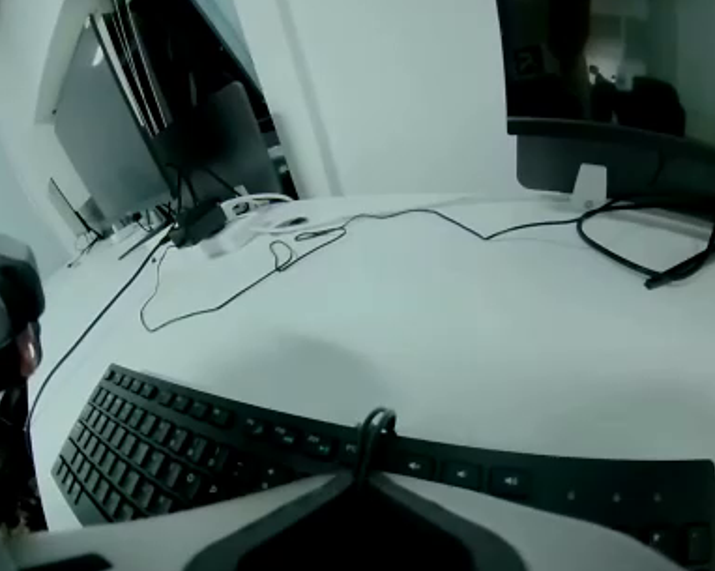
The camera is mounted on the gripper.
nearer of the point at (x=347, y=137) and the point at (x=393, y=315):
the point at (x=393, y=315)
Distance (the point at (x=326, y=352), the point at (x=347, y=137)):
47.4 centimeters
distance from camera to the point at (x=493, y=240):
28.9 centimeters
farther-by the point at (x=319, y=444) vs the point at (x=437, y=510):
6.7 centimeters
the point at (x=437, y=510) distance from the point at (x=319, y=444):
8.2 centimeters
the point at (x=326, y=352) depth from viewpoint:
21.4 centimeters
